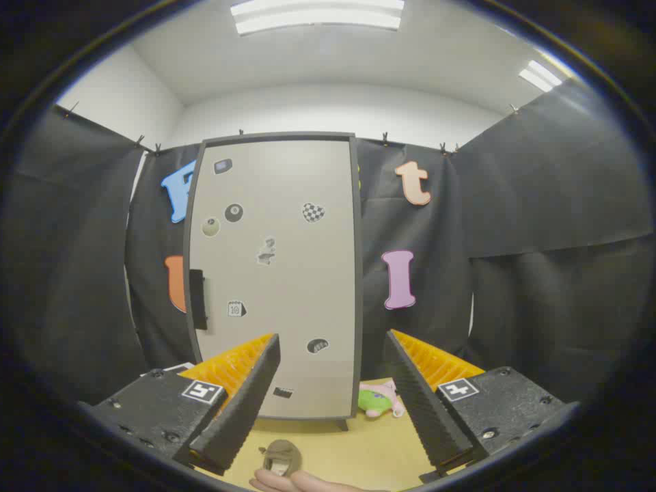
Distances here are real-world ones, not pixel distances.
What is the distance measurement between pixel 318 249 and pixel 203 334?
34.5 cm

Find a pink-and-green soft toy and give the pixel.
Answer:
(380, 400)

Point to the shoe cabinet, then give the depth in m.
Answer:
[275,273], 0.440 m

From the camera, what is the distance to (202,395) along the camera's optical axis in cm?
5.7

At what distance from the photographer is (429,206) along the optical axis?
1.14 meters

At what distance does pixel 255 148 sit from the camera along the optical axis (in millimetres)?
474

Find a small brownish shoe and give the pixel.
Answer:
(281, 456)

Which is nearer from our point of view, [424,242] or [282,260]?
[282,260]

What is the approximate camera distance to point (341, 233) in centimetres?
45.7

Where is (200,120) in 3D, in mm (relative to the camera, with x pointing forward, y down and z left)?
(1439, -1293, 1118)

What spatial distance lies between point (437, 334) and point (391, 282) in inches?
17.72

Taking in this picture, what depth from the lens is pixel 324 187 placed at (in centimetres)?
46.7

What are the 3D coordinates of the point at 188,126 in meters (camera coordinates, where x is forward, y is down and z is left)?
(1.434, -1.247, 1.241)

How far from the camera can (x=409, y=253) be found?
1.17m

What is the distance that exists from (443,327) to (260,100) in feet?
7.66

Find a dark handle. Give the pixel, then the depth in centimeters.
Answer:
(197, 298), 41.9 centimeters

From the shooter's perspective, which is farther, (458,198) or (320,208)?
(458,198)

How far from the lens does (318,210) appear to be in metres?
0.46

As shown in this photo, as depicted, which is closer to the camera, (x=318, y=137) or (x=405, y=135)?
(x=318, y=137)

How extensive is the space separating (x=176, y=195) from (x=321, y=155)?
1.05m

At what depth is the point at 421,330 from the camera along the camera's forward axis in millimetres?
1116
